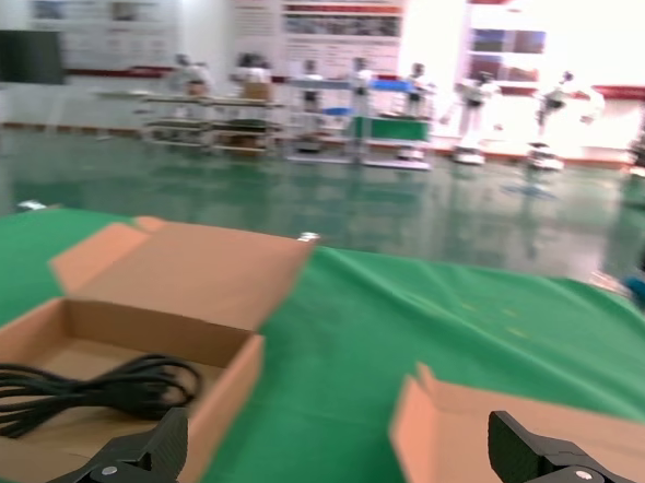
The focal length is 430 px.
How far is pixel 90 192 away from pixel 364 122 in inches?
93.89

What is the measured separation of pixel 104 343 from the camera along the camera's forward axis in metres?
0.481

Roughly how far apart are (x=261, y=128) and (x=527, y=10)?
2861 millimetres

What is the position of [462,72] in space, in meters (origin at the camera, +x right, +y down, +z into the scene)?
(1.453, -1.748, 4.416)

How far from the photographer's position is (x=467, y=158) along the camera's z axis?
463.5cm

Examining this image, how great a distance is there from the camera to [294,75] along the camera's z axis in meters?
4.643

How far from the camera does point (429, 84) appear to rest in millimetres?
4143

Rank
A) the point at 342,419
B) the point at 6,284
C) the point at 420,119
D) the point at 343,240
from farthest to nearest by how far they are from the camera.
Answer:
the point at 420,119, the point at 343,240, the point at 6,284, the point at 342,419

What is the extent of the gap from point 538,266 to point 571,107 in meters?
2.774

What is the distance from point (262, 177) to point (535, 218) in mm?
2287

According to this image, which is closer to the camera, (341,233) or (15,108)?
(341,233)

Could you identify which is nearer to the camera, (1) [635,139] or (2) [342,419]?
(2) [342,419]

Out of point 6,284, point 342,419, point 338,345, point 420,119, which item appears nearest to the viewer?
point 342,419

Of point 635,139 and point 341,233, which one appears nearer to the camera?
point 341,233

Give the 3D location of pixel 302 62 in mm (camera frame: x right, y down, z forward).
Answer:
(-219, -1940, 4653)

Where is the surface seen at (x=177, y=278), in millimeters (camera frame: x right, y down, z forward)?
(-176, 45, 520)

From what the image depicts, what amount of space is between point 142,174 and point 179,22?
1.976m

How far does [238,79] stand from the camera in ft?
15.728

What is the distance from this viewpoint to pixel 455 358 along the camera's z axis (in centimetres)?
51.5

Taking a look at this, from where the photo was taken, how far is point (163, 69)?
4744 mm

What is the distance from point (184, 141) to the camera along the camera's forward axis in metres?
4.489

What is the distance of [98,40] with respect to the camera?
469.0 cm

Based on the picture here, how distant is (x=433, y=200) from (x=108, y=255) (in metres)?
3.240
